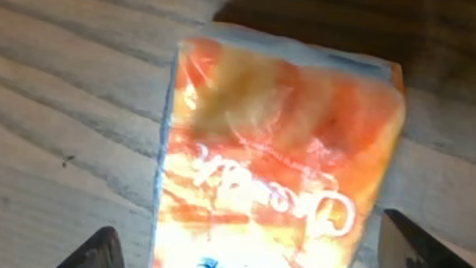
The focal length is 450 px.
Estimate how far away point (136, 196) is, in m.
0.15
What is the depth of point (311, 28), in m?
0.12
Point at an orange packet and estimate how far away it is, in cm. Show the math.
Pixel: (285, 115)
Edges: (161, 151), (371, 204)
Span in pixels = √((371 − 161)² + (204 − 151)²) = 217 px
Actual span ≈ 5.0 cm
Depth = focal length × actual span / span in pixels = 450 × 5.0 / 217 = 10.4 cm
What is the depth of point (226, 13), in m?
0.12
